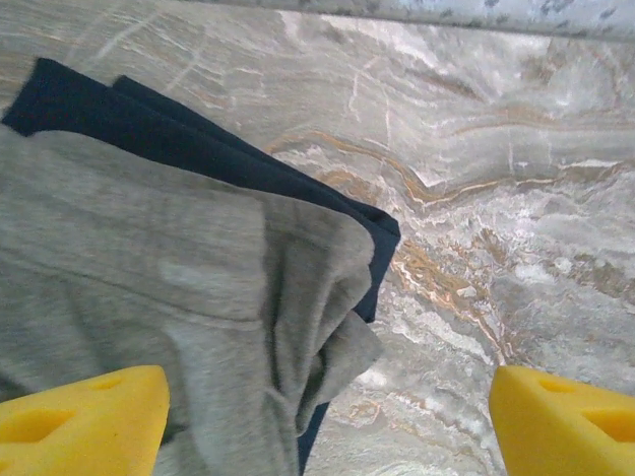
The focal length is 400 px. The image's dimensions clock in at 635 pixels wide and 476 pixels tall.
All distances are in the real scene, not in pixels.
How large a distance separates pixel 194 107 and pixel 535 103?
0.879 ft

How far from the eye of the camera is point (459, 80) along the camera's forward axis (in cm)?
30.5

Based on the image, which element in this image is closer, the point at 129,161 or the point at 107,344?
the point at 107,344

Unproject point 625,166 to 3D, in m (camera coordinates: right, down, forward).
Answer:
(0.270, -0.062, 0.342)

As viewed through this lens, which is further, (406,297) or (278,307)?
(406,297)

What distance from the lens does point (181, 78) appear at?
251 mm

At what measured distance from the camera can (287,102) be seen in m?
0.268

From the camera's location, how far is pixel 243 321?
0.164 meters

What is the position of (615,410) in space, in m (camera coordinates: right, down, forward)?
(0.053, 0.031, 0.069)

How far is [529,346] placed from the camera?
0.998 ft

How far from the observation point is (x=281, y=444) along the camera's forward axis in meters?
0.173

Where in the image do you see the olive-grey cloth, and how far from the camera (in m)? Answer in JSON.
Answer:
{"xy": [145, 269], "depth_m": 0.165}

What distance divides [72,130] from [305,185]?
13.2 cm

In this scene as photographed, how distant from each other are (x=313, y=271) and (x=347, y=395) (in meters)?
0.109

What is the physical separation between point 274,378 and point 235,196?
0.303 feet

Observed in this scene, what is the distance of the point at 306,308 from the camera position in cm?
20.0

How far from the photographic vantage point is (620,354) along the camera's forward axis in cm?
32.7

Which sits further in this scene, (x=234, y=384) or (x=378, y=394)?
(x=378, y=394)
